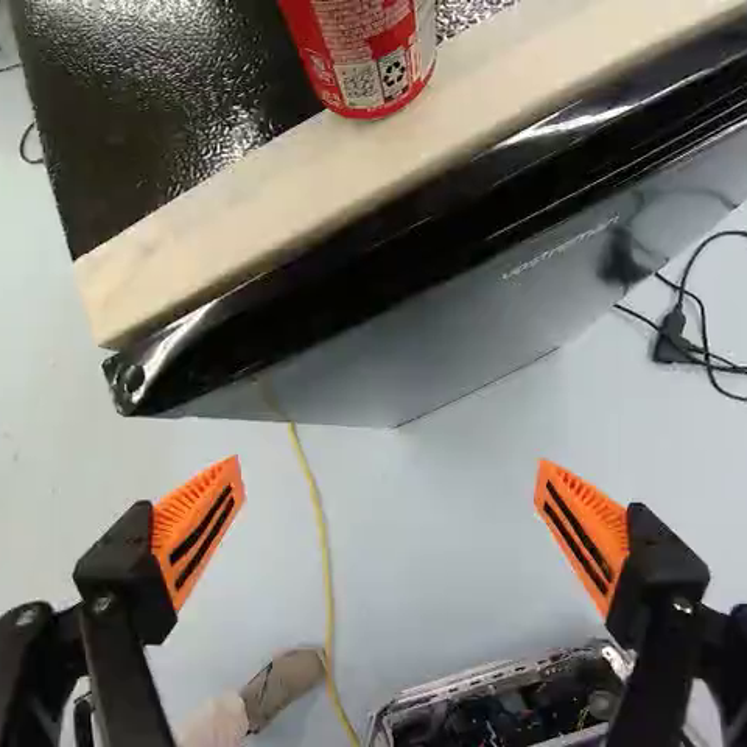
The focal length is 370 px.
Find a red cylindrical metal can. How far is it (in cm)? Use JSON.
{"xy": [364, 45], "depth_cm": 13.2}
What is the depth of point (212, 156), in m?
0.183
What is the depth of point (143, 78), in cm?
19.7
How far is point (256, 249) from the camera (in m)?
0.172
